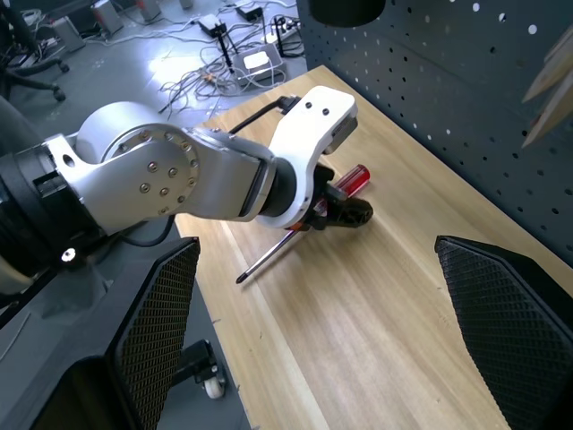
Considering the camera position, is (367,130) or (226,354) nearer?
(226,354)

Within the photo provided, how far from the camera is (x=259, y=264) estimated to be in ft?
1.141

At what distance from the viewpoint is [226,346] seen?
0.311m

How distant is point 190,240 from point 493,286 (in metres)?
0.072

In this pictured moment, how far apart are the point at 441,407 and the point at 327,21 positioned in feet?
1.021

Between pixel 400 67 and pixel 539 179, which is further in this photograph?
pixel 400 67

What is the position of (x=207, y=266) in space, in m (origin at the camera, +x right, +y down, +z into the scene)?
(-0.079, 0.055, 0.366)

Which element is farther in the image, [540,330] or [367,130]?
[367,130]

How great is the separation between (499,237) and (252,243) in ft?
0.781

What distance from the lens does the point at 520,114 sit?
0.277 metres

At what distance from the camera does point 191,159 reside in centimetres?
20.9

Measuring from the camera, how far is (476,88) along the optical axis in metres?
0.305

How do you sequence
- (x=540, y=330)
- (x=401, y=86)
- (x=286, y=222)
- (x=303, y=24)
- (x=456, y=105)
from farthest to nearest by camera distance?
1. (x=303, y=24)
2. (x=401, y=86)
3. (x=456, y=105)
4. (x=286, y=222)
5. (x=540, y=330)

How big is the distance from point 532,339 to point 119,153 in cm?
18.4

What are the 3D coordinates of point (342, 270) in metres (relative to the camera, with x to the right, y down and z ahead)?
(0.055, 0.053, 0.335)

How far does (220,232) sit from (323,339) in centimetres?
16.3

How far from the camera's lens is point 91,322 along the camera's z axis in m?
0.061

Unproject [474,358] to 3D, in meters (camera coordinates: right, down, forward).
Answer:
(0.046, 0.035, 0.084)

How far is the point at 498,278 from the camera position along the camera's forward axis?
2.93 inches

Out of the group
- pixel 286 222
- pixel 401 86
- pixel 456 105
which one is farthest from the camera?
pixel 401 86

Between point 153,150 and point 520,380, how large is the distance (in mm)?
181

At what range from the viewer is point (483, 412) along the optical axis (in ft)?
0.826

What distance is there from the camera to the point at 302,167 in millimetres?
271
